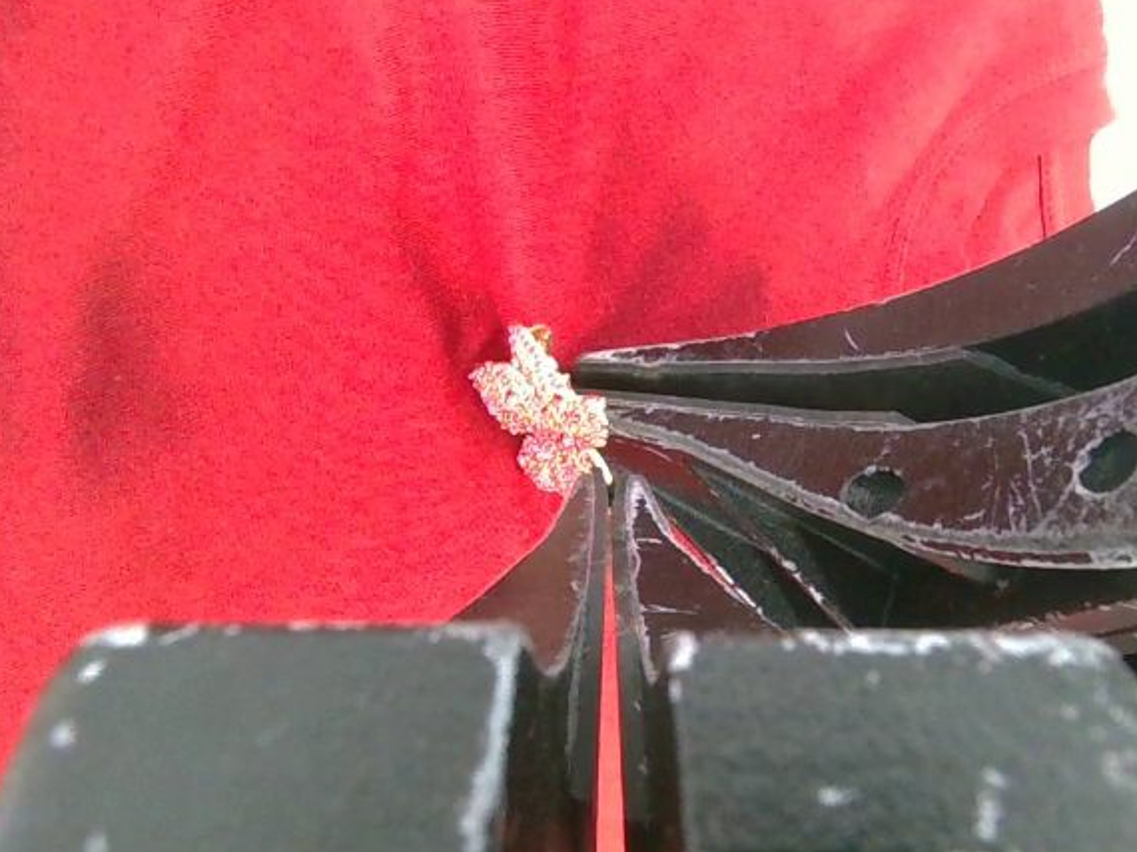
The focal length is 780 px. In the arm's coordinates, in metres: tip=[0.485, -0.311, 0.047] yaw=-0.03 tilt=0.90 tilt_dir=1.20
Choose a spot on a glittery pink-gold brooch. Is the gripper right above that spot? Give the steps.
Glittery pink-gold brooch: pixel (525, 392)
Going straight down, the gripper lands at: (562, 470)
Gap right in the image: about -0.012 m
Gap up in the image: about 0.019 m
Image right, in the arm's axes = (cos(yaw), sin(yaw)) = (cos(-0.03), sin(-0.03)) = (1.000, -0.030)
Image up, in the arm's axes = (-sin(yaw), cos(yaw)) = (0.030, 1.000)
Move = gap right * image right + gap up * image up = -0.012 * (1.000, -0.030) + 0.019 * (0.030, 1.000) = (-0.011, 0.019) m
Target = tip + move = (0.485, -0.311) + (-0.011, 0.019) = (0.474, -0.292) m
Distance to move = sqrt((-0.011)^2 + 0.019^2) = 0.022 m
Lined up (within 0.02 m)? 0.022 >= 0.02, so no
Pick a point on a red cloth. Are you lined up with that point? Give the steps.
Red cloth: pixel (296, 152)
Going straight down, the gripper lands at: (562, 470)
Gap right in the image: about -0.054 m
Gap up in the image: about 0.064 m
Image right, in the arm's axes = (cos(yaw), sin(yaw)) = (cos(-0.03), sin(-0.03)) = (1.000, -0.030)
Image up, in the arm's axes = (-sin(yaw), cos(yaw)) = (0.030, 1.000)
Move = gap right * image right + gap up * image up = -0.054 * (1.000, -0.030) + 0.064 * (0.030, 1.000) = (-0.052, 0.066) m
Target = tip + move = (0.485, -0.311) + (-0.052, 0.066) = (0.433, -0.245) m
Distance to move = sqrt((-0.052)^2 + 0.066^2) = 0.084 m
Lined up (within 0.02 m)? 0.084 >= 0.02, so no
